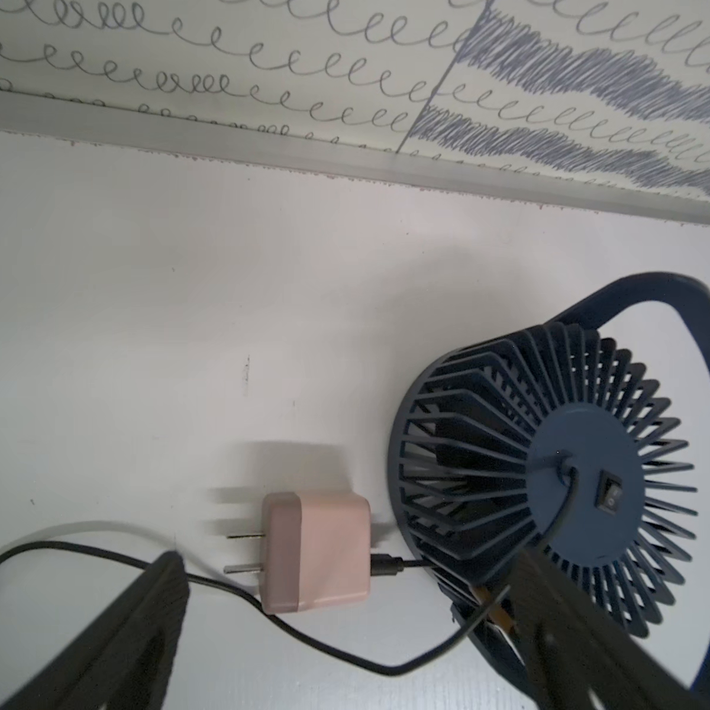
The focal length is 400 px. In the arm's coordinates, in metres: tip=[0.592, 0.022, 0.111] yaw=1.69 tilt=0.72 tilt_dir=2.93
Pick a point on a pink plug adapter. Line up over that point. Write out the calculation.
Pink plug adapter: at (316, 526)
Going straight down, the gripper lands at: (304, 515)
Error right in the picture ≈ 0.005 m
Error up in the picture ≈ -0.005 m
Picture right, in the arm's axes = (cos(yaw), sin(yaw)) = (cos(1.69), sin(1.69)) = (-0.119, 0.993)
Picture up, in the arm's axes = (-sin(yaw), cos(yaw)) = (-0.993, -0.119)
Move = error right × picture right + error up × picture up = 0.005 × (-0.119, 0.993) + (-0.005) × (-0.993, -0.119) = (0.004, 0.006) m
New position = tip + move = (0.592, 0.022) + (0.004, 0.006) = (0.596, 0.028) m
Distance to move = √(0.004² + 0.006²) = 0.007 m
Already lined up (within 0.02 m)? 0.007 < 0.02, so yes
